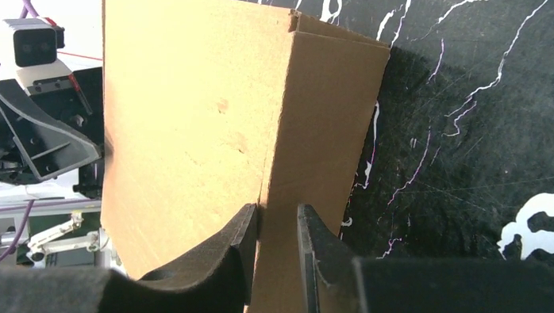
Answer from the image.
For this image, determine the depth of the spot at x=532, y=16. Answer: Around 10.4 cm.
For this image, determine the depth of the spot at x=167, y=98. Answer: Around 21.8 cm.
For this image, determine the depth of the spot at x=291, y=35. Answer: Around 12.3 cm.
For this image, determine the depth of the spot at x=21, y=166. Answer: Around 45.2 cm.
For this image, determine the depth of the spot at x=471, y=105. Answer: Around 12.2 cm.
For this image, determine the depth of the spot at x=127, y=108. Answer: Around 28.4 cm.
